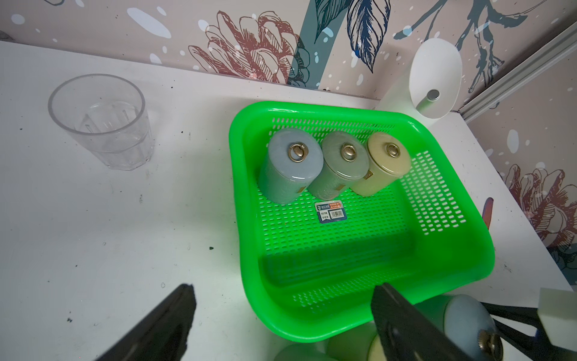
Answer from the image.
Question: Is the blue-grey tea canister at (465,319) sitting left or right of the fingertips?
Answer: right

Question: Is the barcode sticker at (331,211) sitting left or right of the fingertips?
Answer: right

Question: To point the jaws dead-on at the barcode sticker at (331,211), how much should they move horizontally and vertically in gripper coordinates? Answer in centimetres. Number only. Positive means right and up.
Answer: [8.1, -12.2]

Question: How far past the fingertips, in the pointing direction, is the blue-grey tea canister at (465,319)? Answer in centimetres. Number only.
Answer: 7.2

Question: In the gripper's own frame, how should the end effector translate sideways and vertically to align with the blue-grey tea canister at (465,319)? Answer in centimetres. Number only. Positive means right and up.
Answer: [20.3, -14.8]

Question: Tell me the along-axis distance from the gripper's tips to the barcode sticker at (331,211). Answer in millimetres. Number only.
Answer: 226

